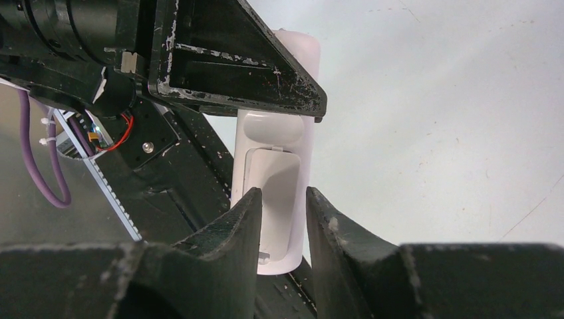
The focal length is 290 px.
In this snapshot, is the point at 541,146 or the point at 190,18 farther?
the point at 541,146

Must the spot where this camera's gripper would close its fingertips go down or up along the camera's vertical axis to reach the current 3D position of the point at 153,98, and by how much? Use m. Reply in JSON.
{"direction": "up", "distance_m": 0.050}

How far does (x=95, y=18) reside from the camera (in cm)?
14.3

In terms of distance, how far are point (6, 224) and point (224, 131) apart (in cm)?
30.6

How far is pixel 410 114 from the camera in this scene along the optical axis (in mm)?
369

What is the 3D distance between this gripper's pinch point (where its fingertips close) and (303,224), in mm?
27

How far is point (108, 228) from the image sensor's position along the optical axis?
0.361 m

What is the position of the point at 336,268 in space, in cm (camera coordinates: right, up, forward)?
(1.1, -2.3, 6.2)

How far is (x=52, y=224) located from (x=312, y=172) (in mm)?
340

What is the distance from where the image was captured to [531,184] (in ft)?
1.153

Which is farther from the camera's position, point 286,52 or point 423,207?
point 423,207

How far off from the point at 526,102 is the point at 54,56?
489 millimetres

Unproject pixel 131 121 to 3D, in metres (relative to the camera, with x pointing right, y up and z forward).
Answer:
(-0.197, 0.051, 0.366)

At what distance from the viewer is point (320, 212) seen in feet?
0.343

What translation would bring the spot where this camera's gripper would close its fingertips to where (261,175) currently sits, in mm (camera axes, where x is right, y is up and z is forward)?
(-12, 9, 8)

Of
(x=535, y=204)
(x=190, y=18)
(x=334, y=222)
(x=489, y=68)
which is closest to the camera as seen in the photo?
(x=334, y=222)

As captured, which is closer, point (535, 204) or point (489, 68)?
point (535, 204)

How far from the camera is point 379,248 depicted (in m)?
0.071

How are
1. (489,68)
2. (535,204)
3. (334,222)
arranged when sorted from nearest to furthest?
(334,222), (535,204), (489,68)

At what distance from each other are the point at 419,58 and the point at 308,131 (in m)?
0.299

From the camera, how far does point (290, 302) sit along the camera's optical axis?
0.342m

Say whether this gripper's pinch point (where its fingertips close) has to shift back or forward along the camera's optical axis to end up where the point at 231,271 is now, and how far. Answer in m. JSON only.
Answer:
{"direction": "back", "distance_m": 0.085}

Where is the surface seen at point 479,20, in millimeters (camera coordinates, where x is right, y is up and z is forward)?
(264, 189, 382)

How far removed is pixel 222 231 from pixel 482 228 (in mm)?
374

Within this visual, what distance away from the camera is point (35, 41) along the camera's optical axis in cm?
15.7

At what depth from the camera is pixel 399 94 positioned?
0.373 meters

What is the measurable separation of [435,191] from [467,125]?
96 millimetres
